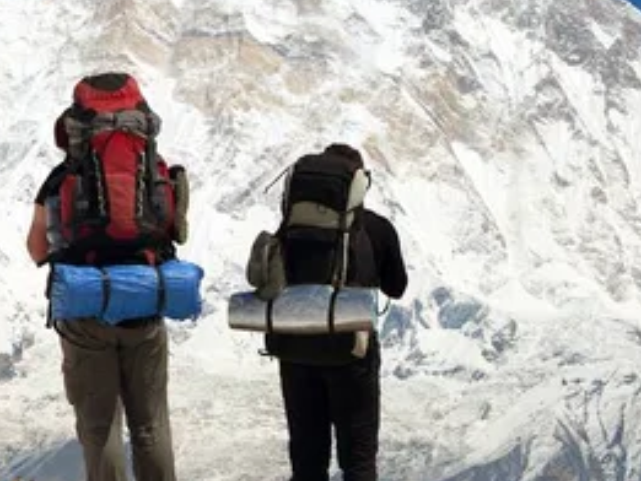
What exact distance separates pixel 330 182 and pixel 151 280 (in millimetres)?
2101

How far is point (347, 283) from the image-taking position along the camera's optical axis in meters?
16.2

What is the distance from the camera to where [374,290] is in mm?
16069

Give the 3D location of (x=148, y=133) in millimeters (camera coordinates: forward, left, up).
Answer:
(15452, 1587, 986)

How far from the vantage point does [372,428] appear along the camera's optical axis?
16648 mm

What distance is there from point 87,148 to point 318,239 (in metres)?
2.45

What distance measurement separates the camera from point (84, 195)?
15318mm

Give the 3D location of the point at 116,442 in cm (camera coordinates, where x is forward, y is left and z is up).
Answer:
(1632, 198, -197)

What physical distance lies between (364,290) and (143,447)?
8.53ft

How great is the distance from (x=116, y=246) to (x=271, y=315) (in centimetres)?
169

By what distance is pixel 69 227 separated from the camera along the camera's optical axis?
1540 centimetres

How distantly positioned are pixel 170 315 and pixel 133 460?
155 cm

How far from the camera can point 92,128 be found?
50.2ft

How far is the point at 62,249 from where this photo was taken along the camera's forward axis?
15519 mm

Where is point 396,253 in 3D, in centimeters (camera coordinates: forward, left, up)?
(1658, -75, -13)

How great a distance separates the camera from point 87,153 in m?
15.3

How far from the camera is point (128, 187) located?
15.2 meters

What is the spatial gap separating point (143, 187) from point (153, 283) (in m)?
0.90
